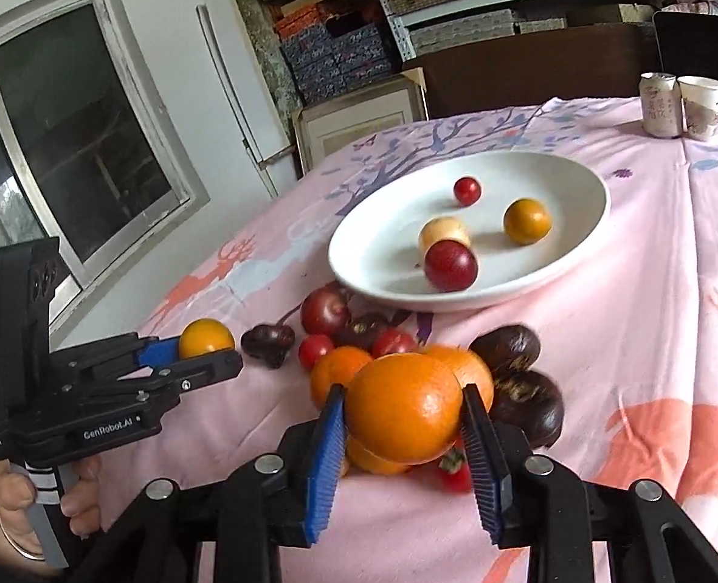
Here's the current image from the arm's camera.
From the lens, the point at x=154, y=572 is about 4.5 centimetres away.
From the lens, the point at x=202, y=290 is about 47.6 centimetres away.
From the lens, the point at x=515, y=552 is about 12.0 centimetres away.
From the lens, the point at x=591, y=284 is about 23.0 centimetres away.
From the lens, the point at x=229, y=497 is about 6.7 centimetres away.
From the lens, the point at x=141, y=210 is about 132.8 centimetres away.
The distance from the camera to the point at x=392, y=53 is 131.8 centimetres.
